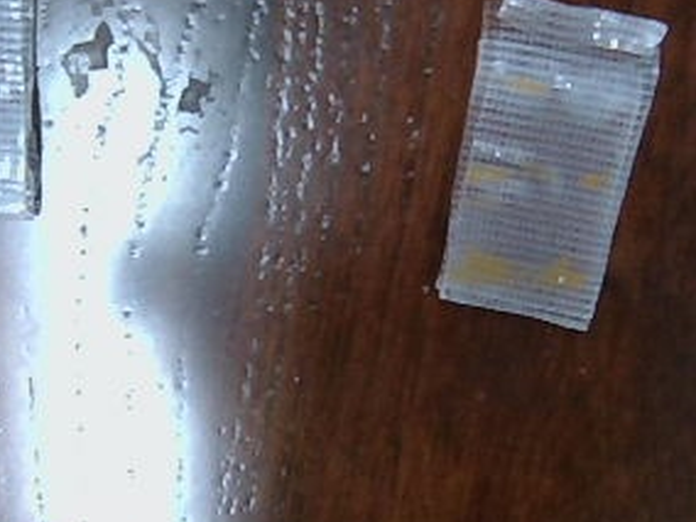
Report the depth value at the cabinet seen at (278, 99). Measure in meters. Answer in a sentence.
The z-distance from the camera to the cabinet seen at (278, 99) is 0.217 m.
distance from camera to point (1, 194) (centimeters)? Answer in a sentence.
Seen from the camera, point (1, 194) lies at a depth of 22.4 cm.
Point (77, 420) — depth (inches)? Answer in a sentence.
Relative to the camera, point (77, 420) sits at a depth of 9.3 in.
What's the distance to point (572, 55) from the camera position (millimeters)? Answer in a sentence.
The distance between the lens and point (572, 55) is 211 mm.
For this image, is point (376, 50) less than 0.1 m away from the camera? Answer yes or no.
no
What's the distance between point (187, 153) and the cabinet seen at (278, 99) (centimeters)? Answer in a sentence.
A string stretched from point (187, 153) to the cabinet seen at (278, 99) would measure 2.1 cm.
